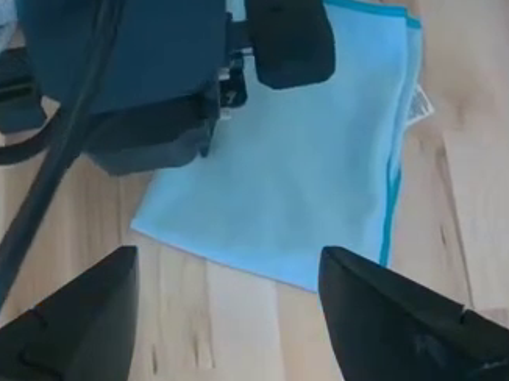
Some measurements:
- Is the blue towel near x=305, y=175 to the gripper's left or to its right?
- right
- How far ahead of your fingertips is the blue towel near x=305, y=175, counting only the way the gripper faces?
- about 9 inches
